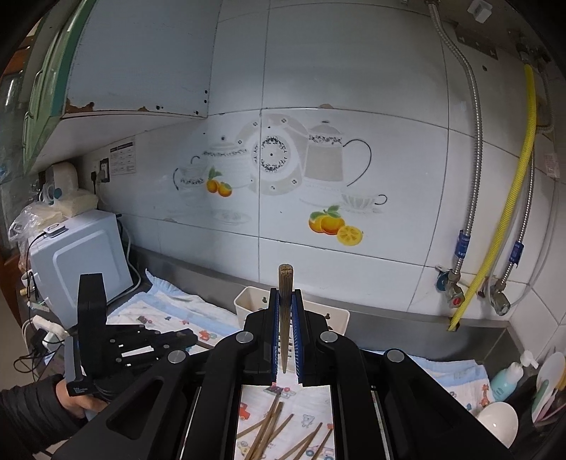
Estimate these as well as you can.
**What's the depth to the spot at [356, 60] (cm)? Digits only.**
25.6

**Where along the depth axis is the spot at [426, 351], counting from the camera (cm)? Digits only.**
37.1

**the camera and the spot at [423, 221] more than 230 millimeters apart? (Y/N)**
Y

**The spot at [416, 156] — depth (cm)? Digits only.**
28.7

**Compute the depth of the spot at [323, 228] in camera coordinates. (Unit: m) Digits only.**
0.388

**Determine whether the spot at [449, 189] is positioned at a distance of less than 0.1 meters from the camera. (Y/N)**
N

